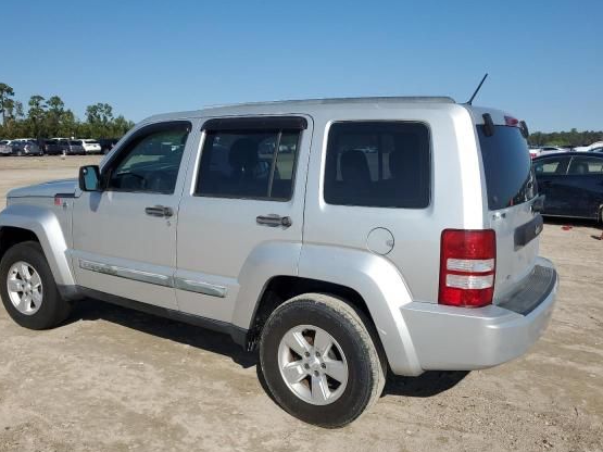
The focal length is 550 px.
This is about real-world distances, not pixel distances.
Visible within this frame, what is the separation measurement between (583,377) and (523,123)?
1.91 m

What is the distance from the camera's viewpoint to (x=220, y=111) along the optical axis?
3884 millimetres

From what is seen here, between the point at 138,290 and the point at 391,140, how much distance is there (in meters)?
2.20

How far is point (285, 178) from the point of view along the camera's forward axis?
345 cm

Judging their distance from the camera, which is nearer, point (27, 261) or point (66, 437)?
point (66, 437)

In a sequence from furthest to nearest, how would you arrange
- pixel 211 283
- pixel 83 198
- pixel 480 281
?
pixel 83 198
pixel 211 283
pixel 480 281

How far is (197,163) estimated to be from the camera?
3.83 m

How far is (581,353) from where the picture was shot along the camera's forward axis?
457 cm

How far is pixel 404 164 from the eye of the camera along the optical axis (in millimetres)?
3095

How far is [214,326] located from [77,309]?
7.82 feet

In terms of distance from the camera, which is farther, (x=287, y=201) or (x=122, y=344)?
(x=122, y=344)

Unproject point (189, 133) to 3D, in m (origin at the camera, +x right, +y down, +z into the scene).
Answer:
(-0.80, -0.66, 3.92)

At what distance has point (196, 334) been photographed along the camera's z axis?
486 centimetres

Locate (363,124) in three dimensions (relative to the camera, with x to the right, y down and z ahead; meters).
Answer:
(0.36, -0.59, 3.23)

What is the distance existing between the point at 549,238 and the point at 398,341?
7699 millimetres

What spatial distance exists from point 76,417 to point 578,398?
10.7ft

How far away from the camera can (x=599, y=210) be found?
34.7 feet

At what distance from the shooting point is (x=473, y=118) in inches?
119

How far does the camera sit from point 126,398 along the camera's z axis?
366cm

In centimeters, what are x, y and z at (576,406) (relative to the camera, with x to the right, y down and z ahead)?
(179, 118, 367)

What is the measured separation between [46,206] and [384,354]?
316cm

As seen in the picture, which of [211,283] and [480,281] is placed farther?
[211,283]

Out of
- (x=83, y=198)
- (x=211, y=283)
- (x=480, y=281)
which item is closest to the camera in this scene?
(x=480, y=281)
